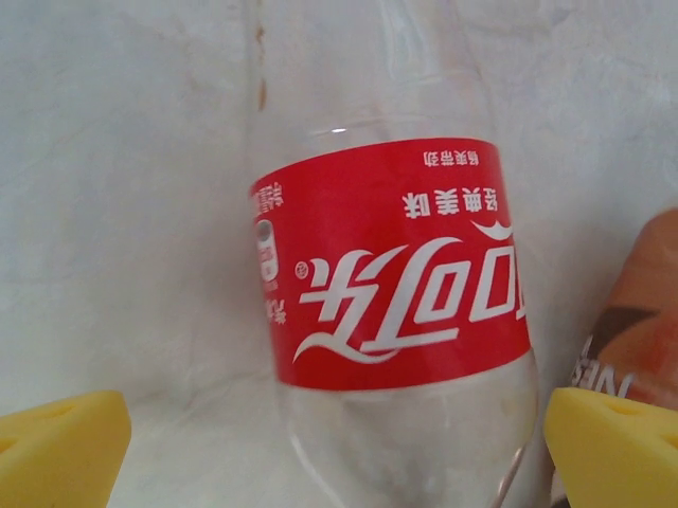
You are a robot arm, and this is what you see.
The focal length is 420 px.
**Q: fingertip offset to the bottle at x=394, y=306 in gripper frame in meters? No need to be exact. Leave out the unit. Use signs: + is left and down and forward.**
(-0.01, -0.03, +0.00)

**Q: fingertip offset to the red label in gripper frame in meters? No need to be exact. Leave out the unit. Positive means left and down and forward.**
(-0.01, -0.04, +0.00)

